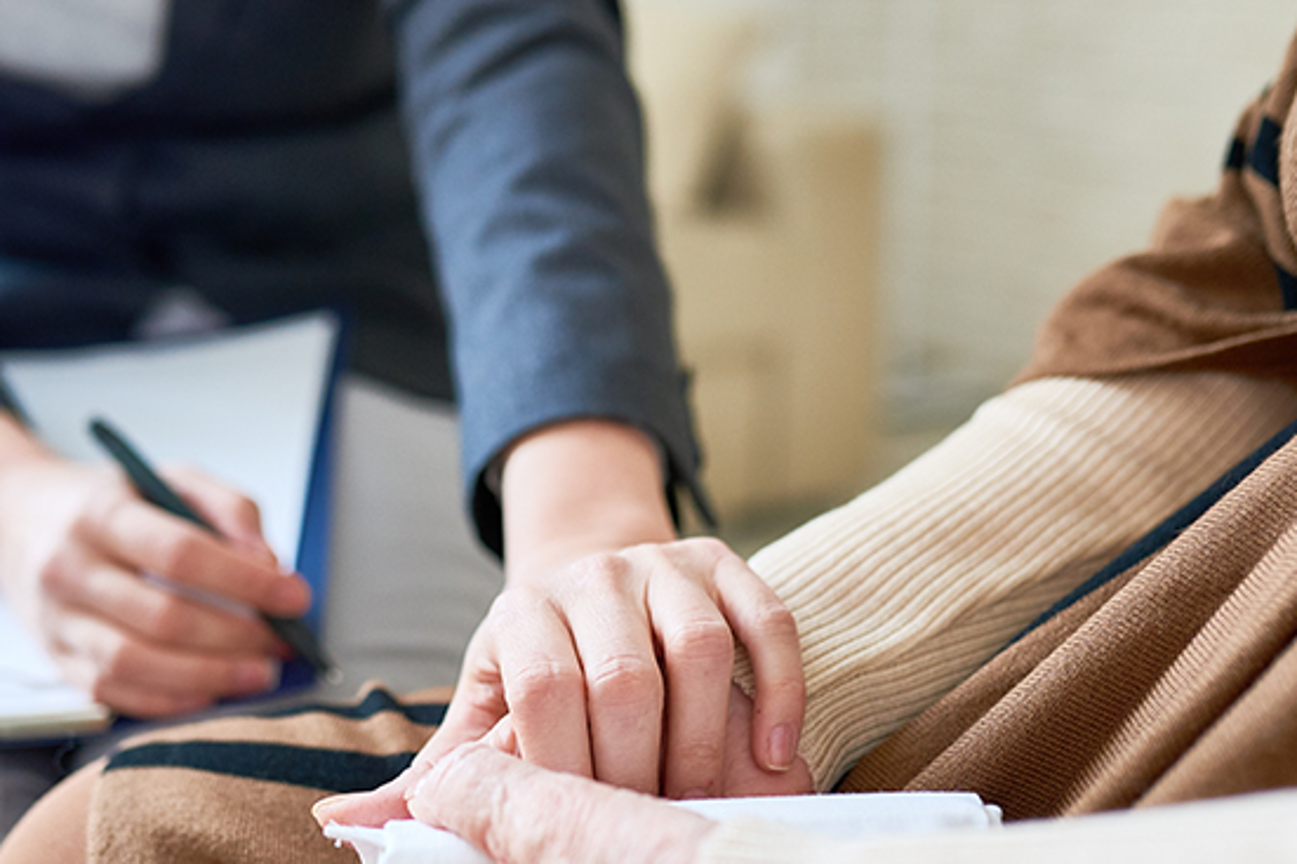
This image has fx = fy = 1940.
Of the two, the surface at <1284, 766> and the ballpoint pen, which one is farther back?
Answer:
ballpoint pen
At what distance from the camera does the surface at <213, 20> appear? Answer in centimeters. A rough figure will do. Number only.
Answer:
85
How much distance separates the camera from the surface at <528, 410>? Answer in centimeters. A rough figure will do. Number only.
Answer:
68
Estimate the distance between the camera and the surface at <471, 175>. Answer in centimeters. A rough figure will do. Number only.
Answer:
77
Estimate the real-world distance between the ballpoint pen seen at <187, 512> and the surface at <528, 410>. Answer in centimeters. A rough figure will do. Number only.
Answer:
14
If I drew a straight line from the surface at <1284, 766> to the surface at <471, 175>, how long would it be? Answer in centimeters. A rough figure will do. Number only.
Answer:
44
